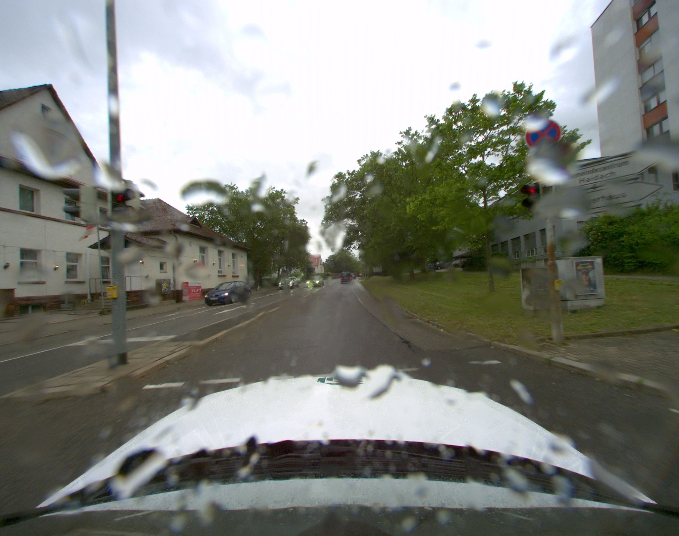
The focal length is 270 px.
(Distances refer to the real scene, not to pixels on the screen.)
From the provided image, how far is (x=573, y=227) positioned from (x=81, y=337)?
30061mm

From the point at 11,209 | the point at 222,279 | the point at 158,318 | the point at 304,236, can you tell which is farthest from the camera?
the point at 304,236

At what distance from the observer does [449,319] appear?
7.75m

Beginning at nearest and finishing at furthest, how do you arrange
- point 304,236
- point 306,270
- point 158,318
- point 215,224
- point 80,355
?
point 80,355 < point 158,318 < point 215,224 < point 304,236 < point 306,270

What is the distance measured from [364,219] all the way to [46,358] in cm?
2189

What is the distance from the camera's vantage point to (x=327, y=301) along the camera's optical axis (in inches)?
593

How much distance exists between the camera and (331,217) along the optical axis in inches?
1122

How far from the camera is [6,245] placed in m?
14.2

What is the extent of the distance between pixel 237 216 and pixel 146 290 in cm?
1892

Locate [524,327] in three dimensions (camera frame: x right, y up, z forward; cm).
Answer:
(402, -128, 603)

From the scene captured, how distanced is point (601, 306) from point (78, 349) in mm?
13504

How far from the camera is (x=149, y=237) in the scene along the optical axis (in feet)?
67.8

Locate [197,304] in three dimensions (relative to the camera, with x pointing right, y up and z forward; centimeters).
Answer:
(-974, -249, 1856)

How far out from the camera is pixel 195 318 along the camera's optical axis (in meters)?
11.1

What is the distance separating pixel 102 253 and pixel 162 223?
4471mm

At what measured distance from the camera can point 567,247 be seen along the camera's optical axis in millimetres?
19633

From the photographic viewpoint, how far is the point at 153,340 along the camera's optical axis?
7.01 meters

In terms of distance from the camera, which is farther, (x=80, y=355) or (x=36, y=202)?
(x=36, y=202)

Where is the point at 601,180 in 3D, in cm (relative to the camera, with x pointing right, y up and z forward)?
(445, 148, 477)

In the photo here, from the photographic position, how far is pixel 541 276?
707 centimetres

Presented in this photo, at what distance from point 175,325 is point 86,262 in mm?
14548

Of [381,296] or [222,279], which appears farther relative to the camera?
[222,279]
